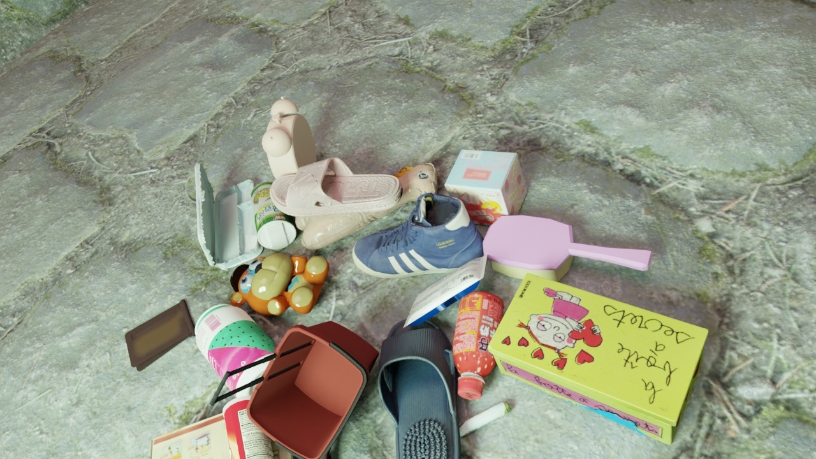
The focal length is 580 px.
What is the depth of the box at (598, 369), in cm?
69.6
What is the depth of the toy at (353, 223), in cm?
102.2
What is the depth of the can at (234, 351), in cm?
87.3
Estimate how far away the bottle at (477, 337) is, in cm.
76.6
